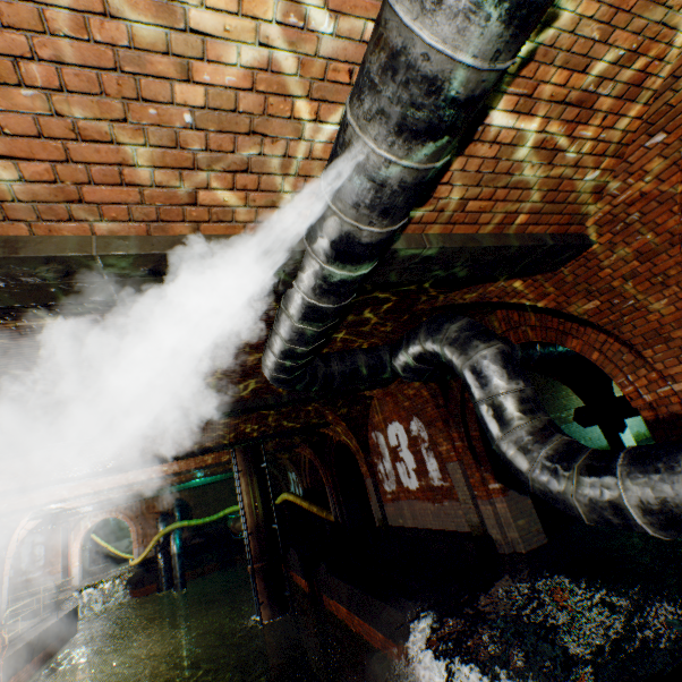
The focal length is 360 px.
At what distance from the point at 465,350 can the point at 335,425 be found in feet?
30.5

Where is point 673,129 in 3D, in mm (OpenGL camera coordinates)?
(2767, 1759, -3044)

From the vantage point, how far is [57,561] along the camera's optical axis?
23697 millimetres

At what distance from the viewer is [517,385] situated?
3.63 meters

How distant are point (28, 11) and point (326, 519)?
2183 cm

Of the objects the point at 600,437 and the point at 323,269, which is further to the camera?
the point at 600,437

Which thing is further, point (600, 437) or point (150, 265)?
point (600, 437)

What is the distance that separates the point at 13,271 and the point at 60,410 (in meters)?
4.24

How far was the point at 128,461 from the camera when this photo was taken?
1018 cm

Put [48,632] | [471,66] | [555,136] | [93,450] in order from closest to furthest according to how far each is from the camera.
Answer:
[471,66] < [555,136] < [93,450] < [48,632]

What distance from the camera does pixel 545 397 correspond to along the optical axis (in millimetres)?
16081

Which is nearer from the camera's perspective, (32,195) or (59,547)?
(32,195)

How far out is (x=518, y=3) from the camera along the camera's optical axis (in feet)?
4.22

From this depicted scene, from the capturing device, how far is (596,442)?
16315 millimetres

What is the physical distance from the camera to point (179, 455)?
1079 cm

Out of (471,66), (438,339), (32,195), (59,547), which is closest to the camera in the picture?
(471,66)

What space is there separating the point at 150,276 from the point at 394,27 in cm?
209

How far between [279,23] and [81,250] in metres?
1.69

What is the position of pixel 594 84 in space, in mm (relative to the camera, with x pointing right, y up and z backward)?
(1782, 1807, -2570)

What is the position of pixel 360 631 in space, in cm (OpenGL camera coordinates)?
(50, -735, -918)

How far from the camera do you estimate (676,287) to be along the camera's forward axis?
3.97m

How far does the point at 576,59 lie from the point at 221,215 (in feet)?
8.30

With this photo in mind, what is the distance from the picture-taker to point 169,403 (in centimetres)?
630
